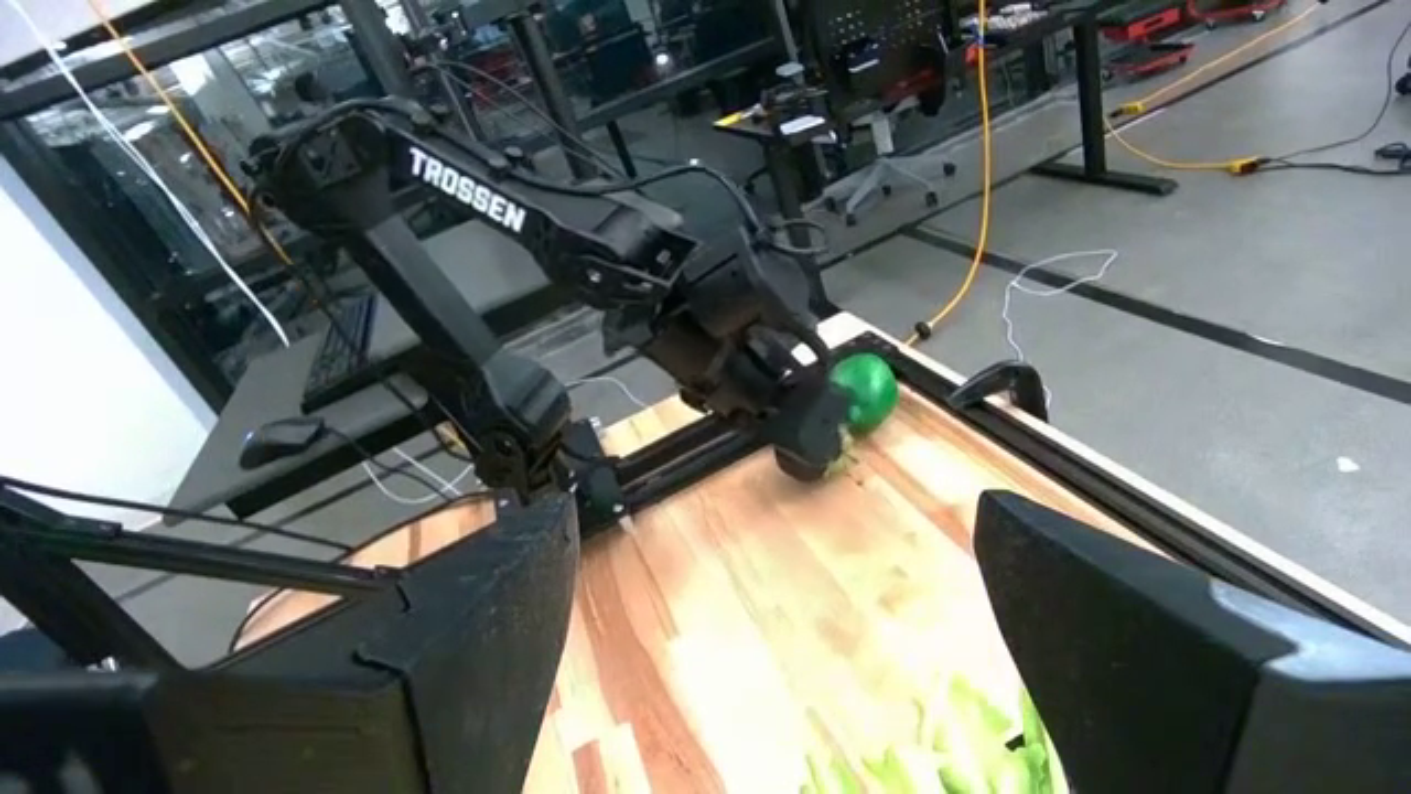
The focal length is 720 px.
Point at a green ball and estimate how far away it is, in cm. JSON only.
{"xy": [865, 376], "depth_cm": 65.8}
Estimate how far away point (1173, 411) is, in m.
1.764
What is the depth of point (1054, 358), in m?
2.100
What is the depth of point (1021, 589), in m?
0.092
